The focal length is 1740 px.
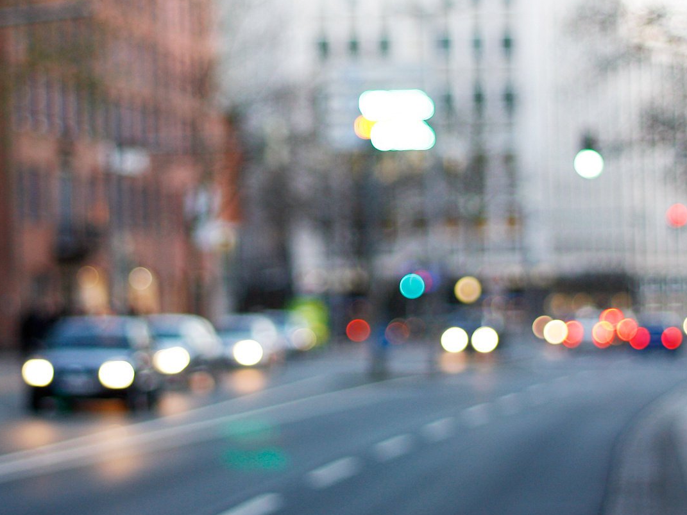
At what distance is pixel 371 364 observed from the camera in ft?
172

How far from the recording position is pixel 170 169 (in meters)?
78.9

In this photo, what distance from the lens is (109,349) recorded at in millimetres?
28562

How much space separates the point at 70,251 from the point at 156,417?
39.7 m

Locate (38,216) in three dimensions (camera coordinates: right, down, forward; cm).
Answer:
(-1146, -155, 6528)

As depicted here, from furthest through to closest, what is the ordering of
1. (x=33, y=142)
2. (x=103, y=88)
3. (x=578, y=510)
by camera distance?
1. (x=33, y=142)
2. (x=103, y=88)
3. (x=578, y=510)

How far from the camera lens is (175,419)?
27312mm

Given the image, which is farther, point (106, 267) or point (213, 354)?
point (106, 267)

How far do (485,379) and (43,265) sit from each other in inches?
970

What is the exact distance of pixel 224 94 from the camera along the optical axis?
69357mm

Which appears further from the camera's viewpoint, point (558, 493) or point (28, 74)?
point (28, 74)

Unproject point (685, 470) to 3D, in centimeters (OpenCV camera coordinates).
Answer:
(340, 212, 1740)

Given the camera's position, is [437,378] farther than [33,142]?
No

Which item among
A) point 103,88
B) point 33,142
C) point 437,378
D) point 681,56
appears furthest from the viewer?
point 33,142

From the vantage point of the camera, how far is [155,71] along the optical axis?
77.9 m

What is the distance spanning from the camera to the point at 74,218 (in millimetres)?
69045

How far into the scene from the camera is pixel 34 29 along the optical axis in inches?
1576

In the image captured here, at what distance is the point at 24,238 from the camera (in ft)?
208

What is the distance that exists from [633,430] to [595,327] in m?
41.3

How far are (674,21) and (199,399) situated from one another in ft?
41.8

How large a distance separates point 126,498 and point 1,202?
48.8m

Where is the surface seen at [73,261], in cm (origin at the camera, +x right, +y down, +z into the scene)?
(-1050, 17, 6747)

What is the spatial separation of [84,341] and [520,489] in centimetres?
1372
